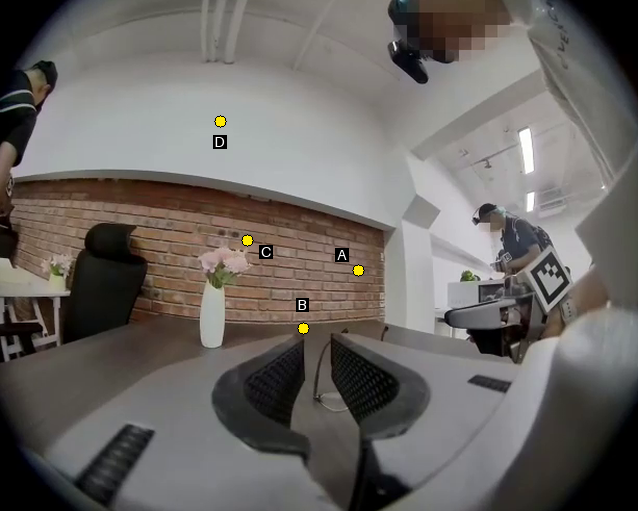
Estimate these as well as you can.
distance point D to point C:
30.8 in.
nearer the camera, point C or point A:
Point C.
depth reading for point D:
26.8 in.
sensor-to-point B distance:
28.9 in.
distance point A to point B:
22.4 in.
